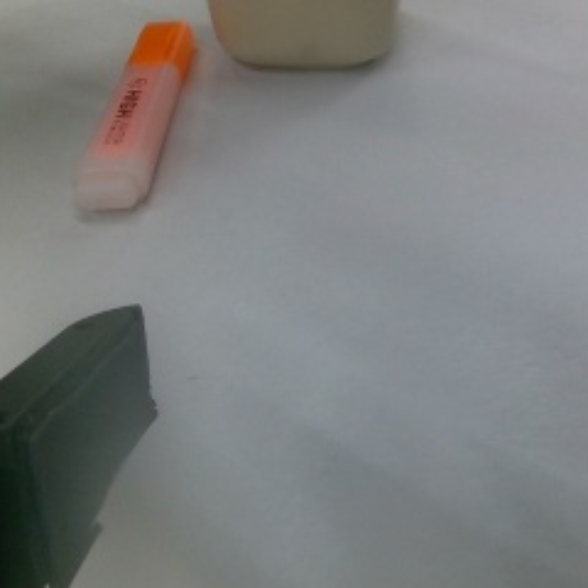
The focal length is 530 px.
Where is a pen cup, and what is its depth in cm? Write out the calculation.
Pixel: (278, 33)
Opposite edges: (219, 34), (393, 34)
Size in the image = 393 − 219 = 174 px
Physical size ≈ 7.4 cm
Distance = focal length × physical size ÷ size in the image = 530 × 7.4 ÷ 174 = 22.5 cm
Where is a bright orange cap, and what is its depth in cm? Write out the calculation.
Pixel: (165, 45)
Opposite edges: (138, 39), (193, 52)
Size in the image = √((193 − 138)² + (52 − 39)²) = 57 px
Physical size ≈ 2.4 cm
Distance = focal length × physical size ÷ size in the image = 530 × 2.4 ÷ 57 = 22.3 cm
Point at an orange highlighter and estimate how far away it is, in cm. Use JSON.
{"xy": [118, 165], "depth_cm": 17.9}
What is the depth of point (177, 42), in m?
0.23
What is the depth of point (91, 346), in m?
0.08
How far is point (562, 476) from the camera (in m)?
0.12
